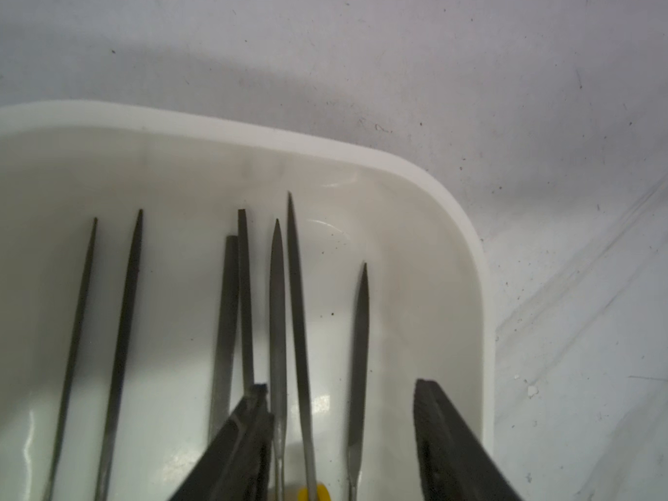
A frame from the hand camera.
(1) Estimate the distance between the camera and the blade seen at (x=298, y=316). Give it in centimeters. Digits only.
Solution: 15.3
(2) How much left-right adjustment before the fingers are lined up with the blade seen at (x=298, y=316)? Give it in centimeters. Digits only. Count right as positive.
Solution: -1.6
